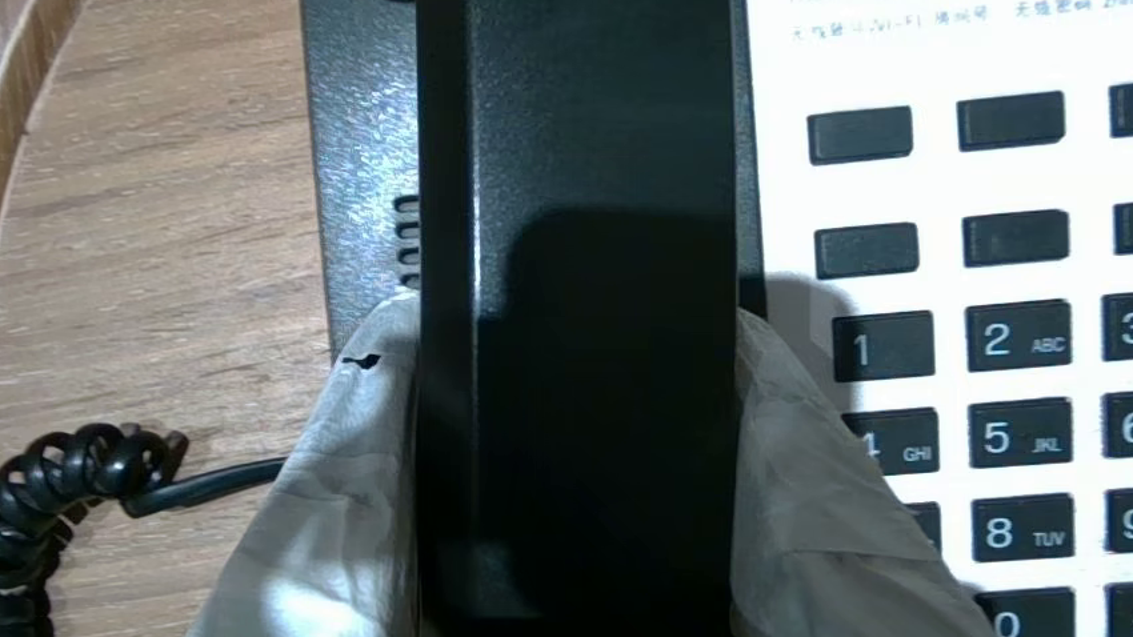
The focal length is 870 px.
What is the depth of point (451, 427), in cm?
11.1
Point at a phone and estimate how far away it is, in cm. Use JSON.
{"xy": [1075, 184], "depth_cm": 14.9}
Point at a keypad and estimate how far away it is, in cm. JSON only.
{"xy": [1021, 431], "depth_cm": 14.8}
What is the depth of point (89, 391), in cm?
18.8
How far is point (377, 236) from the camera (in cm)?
17.7
